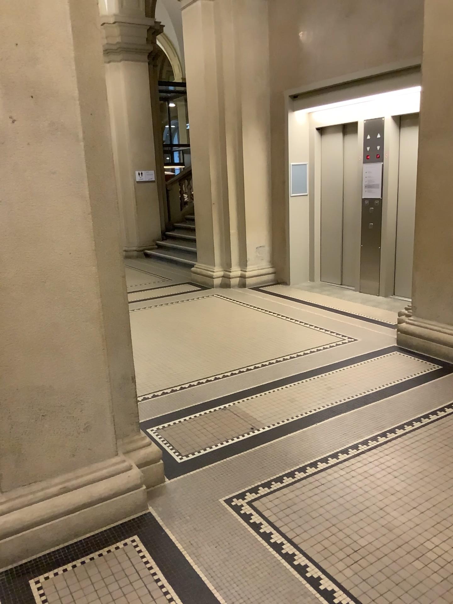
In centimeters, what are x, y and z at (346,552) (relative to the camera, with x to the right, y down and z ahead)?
(52, 109, 214)

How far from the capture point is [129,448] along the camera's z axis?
104 inches

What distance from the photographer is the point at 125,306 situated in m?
2.52

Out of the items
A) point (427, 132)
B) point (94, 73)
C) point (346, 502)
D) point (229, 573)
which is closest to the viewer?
point (229, 573)

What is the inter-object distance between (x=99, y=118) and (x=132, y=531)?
1.92m

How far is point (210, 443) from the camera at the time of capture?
3080 millimetres

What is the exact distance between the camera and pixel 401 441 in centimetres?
299

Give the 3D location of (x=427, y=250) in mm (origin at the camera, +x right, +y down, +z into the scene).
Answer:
(1736, -390, 4320)

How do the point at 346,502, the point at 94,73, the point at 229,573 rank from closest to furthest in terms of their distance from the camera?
1. the point at 229,573
2. the point at 94,73
3. the point at 346,502

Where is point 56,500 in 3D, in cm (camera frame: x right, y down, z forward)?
(-77, 93, 228)

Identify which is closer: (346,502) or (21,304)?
(21,304)

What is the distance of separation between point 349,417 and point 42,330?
2084 millimetres

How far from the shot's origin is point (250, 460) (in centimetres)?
288

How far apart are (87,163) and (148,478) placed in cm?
160

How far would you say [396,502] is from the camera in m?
2.44

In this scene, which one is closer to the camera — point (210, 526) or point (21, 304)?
point (21, 304)

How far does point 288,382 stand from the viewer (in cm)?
396

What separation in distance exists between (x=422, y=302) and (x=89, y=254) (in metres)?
3.19

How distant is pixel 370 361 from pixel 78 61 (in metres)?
3.23

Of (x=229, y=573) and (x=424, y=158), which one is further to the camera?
(x=424, y=158)

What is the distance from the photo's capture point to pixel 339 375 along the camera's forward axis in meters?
4.02

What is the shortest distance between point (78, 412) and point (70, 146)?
47.3 inches

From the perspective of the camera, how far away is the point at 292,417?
3.37 meters
